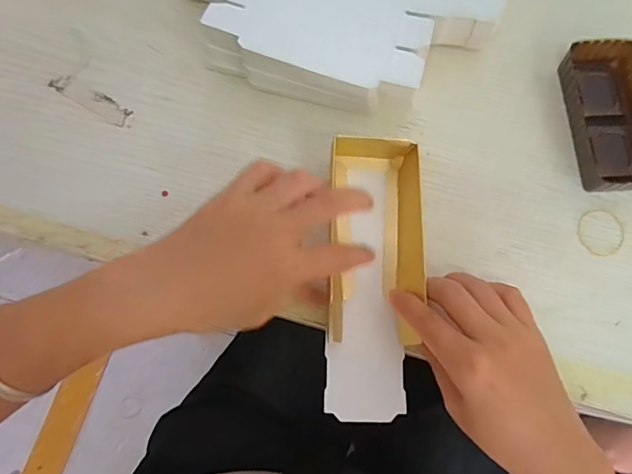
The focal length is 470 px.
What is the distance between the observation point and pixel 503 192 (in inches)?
13.37

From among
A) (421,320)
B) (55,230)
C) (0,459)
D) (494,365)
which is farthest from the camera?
(0,459)

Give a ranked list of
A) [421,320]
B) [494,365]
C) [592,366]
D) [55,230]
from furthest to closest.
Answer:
1. [55,230]
2. [592,366]
3. [421,320]
4. [494,365]

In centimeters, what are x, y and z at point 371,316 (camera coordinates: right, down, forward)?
(3.8, 5.4, 31.9)

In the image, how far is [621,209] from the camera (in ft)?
1.097

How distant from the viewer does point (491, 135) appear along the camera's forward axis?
0.351 meters

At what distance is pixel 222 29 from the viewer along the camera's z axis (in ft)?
1.076

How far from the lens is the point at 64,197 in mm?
347

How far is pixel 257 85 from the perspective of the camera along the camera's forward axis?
0.355 meters

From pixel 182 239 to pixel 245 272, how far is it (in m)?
0.040

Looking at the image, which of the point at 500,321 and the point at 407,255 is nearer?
the point at 500,321

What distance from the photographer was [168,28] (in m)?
0.370

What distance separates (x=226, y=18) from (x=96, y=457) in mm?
972

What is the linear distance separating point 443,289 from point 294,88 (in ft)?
0.590

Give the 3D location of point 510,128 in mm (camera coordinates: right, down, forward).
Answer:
(149, -83, 351)

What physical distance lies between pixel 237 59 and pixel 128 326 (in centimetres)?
19.8

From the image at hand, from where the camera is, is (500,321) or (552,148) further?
(552,148)

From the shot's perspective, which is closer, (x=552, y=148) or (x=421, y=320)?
(x=421, y=320)

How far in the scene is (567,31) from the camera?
37.3 centimetres

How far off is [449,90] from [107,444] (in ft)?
3.247

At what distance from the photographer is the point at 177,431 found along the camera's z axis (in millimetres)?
485

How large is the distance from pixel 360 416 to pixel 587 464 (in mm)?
130

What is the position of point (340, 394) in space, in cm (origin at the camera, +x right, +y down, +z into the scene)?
(1.6, 10.2, 30.2)
